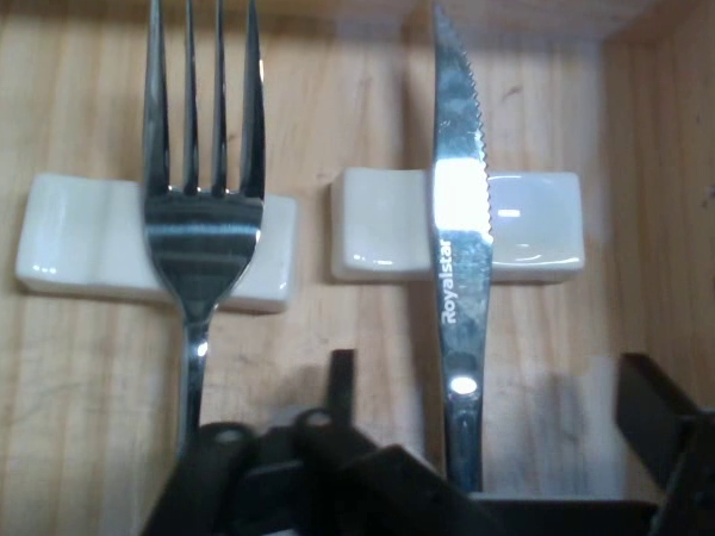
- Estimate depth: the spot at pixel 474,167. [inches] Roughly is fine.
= 8
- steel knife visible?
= Yes.
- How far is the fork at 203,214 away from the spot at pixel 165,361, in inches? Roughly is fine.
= 2
